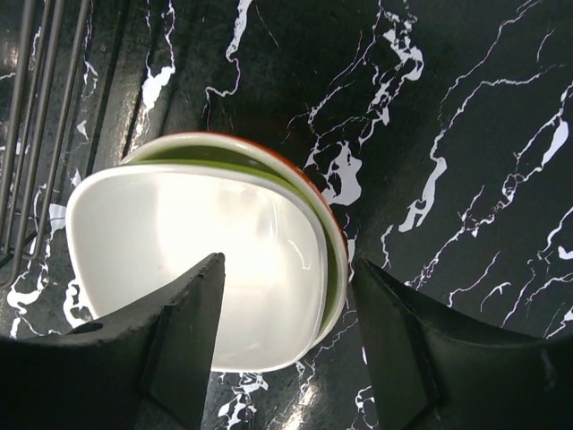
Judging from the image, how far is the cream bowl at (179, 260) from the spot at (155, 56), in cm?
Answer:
12 centimetres
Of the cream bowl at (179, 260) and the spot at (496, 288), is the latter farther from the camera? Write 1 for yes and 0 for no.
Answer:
1
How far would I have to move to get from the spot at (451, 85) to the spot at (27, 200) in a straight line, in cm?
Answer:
28 centimetres
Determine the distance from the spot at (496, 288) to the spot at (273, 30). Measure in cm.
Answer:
22 centimetres
